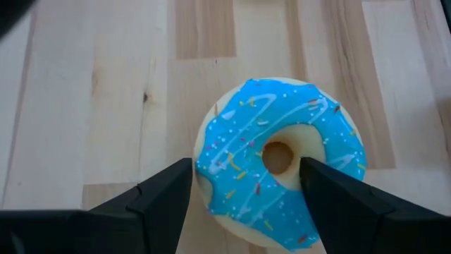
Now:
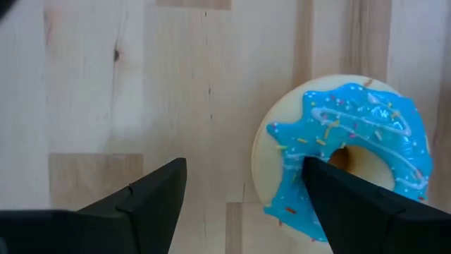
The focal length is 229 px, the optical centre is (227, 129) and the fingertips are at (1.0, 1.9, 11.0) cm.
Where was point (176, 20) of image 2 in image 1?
[193, 68]
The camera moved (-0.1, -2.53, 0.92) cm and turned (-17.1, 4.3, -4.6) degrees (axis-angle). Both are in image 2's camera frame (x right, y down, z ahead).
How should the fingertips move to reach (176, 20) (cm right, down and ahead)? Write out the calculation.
Match in image 1: (193, 68)
Lens distortion: small
With the camera's turn undone = (193, 68) rotated by (17.1, -4.3, 4.6) degrees = (178, -20)
Shift in y = -20 - 20 = -40 px
Pixels from centre = -20 - 129 = -149 px
Depth = (focal length × move down - pixels from centre × move ahead) / shift = (229 × (-2.53) - (-149) × 0.92) / (-40) = (-579.37 - (-137.08)) / (-40) = -442.29 / (-40) = 11.1 cm
Right of the camera = (x - centre x) × depth / focal length = (176 - 227) × 11.1 / 229 = -2.5 cm
Down from the camera = (y - centre y) × depth / focal length = (20 - 129) × 11.1 / 229 = -5.3 cm
Offset = (right, down, depth) - fingertips = (-2.5, -5.3, 11.1) - (1.0, 1.9, 11.0) = (-3.5, -7.2, 0.1) cm
If I closed now, would that point be between the fingertips? no
